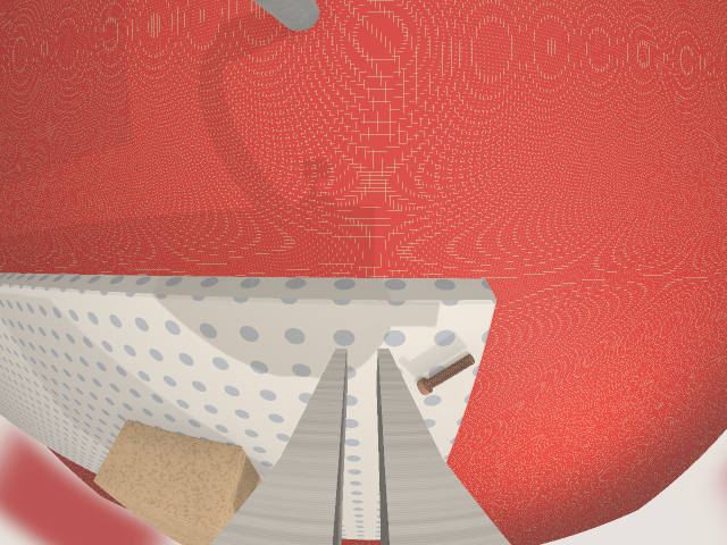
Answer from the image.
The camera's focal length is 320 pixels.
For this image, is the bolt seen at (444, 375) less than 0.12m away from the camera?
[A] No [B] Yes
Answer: A
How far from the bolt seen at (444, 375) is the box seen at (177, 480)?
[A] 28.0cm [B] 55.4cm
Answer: A
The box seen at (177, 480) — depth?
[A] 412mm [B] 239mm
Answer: B
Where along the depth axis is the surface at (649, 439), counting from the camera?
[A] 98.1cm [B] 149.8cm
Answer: B
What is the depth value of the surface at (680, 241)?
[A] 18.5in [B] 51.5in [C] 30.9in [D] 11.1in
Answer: C
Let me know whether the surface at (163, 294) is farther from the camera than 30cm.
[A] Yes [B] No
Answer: B
